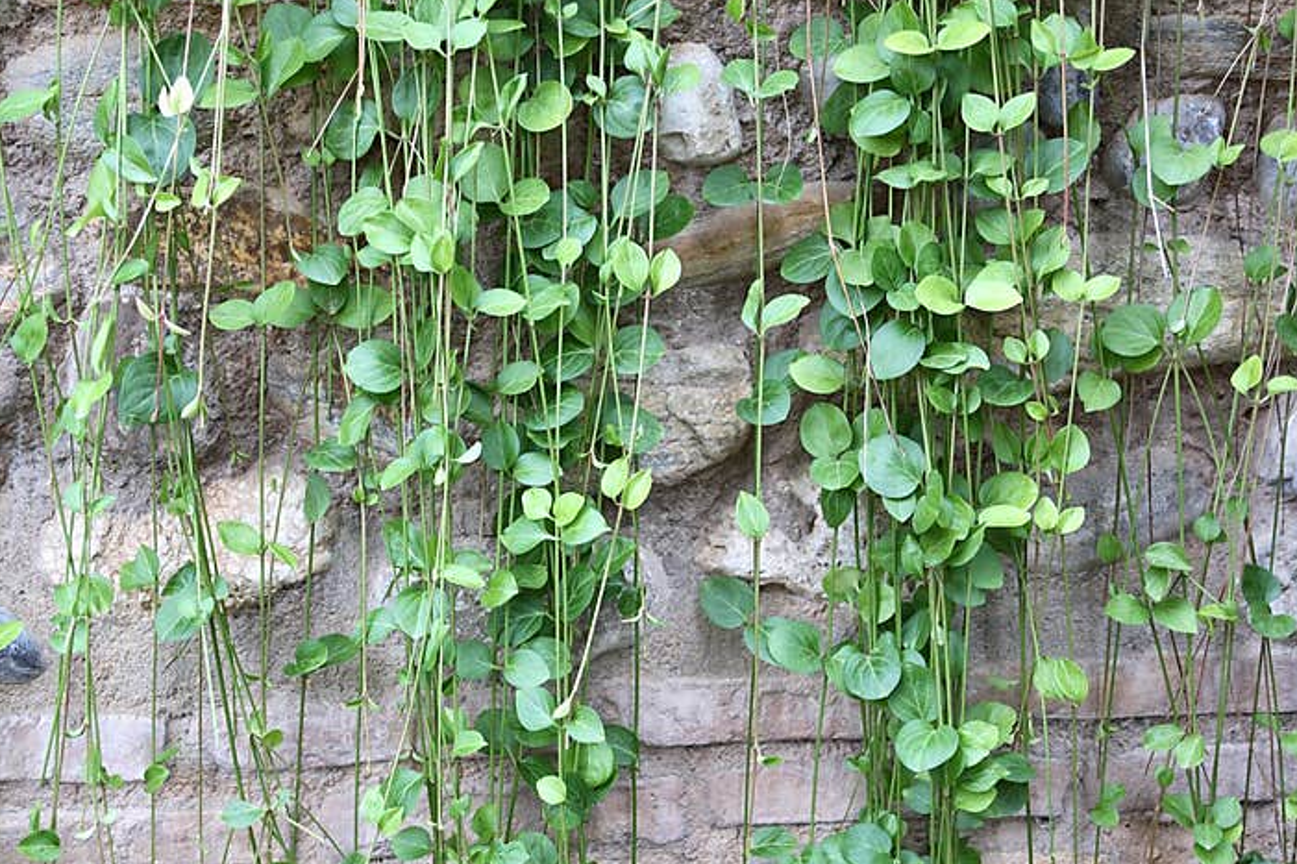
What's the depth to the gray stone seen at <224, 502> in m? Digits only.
1.52
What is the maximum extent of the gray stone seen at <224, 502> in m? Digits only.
0.20
